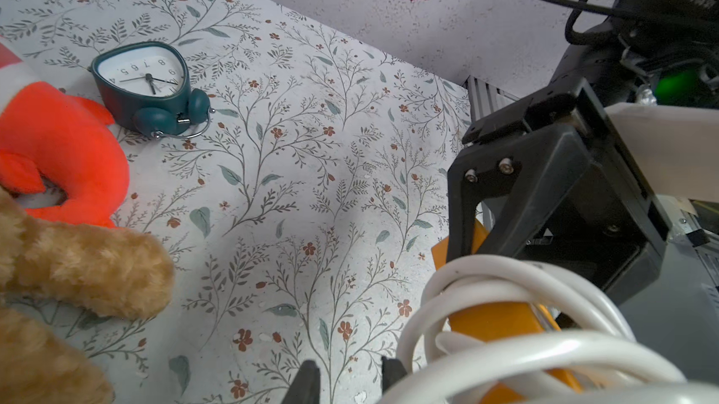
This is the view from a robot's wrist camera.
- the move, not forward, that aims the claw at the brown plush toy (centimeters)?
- 18 centimetres to the left / 7 centimetres down
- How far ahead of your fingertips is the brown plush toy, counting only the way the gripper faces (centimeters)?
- About 4 centimetres
